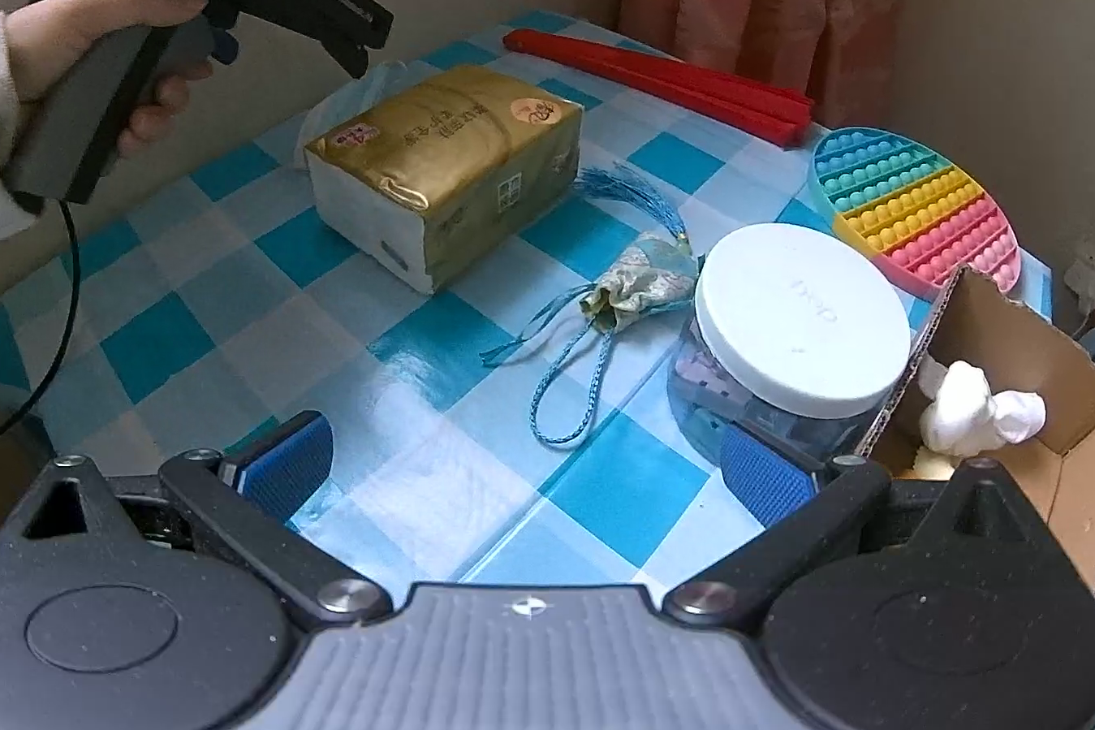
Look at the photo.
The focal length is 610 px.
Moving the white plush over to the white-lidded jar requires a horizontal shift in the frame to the left.
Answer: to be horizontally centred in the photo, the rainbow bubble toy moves left.
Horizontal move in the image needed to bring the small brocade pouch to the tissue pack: left.
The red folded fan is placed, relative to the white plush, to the left in this shot.
